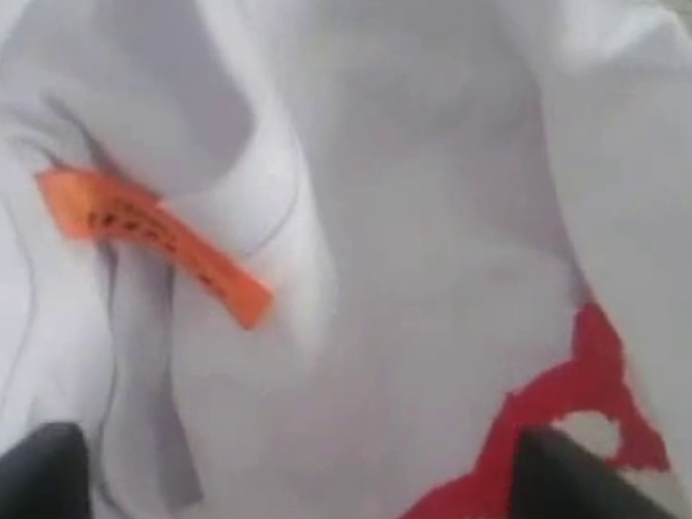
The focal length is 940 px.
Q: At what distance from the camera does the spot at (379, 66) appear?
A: The spot at (379, 66) sits 25.2 cm from the camera.
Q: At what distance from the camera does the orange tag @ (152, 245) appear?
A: The orange tag @ (152, 245) sits 19.8 cm from the camera.
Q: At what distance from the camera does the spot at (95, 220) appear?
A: The spot at (95, 220) sits 19.1 cm from the camera.
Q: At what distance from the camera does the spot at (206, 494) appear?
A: The spot at (206, 494) sits 21.0 cm from the camera.
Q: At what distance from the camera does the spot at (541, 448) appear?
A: The spot at (541, 448) sits 10.9 cm from the camera.
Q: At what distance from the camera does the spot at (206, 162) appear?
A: The spot at (206, 162) sits 18.9 cm from the camera.
